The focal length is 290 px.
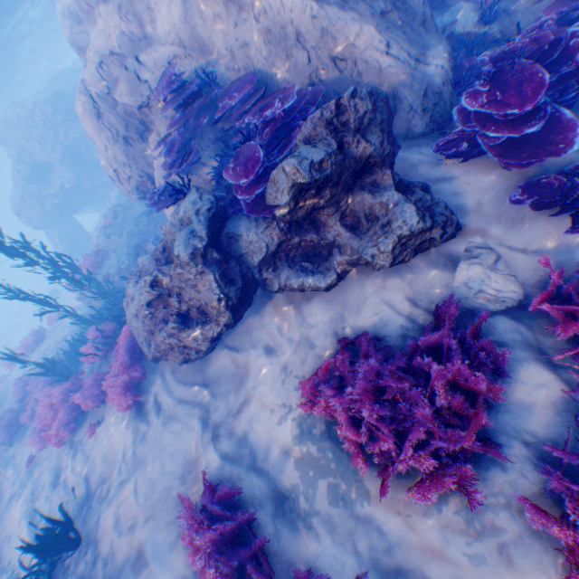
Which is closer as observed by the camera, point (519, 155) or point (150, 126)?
point (519, 155)

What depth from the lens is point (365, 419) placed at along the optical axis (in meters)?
3.49

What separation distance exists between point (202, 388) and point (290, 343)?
2213 millimetres

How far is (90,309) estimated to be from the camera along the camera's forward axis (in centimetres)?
1473

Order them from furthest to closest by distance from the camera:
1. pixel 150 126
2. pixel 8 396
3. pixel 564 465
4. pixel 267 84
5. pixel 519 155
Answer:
pixel 8 396 > pixel 150 126 > pixel 267 84 > pixel 519 155 > pixel 564 465

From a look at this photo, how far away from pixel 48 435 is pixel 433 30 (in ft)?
43.8

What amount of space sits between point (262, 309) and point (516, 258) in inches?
164

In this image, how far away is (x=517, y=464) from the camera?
312 cm

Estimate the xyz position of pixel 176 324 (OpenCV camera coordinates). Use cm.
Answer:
(-219, 68, 562)

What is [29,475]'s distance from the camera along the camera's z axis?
29.4 feet

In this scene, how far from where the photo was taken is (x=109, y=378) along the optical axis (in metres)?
7.39

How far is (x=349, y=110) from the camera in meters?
3.78

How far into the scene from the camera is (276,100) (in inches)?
180

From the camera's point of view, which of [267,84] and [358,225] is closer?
[358,225]

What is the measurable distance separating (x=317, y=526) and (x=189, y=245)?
4.34 m

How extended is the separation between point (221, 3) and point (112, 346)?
9010mm

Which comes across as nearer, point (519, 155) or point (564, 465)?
point (564, 465)

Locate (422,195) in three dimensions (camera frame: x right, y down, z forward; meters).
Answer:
(1.87, -1.32, 4.09)

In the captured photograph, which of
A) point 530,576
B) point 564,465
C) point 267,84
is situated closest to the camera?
point 530,576

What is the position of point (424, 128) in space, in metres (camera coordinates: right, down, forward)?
(2.33, -2.78, 4.99)

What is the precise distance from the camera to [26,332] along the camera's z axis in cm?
2875

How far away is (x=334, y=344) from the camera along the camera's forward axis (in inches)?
181

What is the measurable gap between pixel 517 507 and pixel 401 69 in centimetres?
623
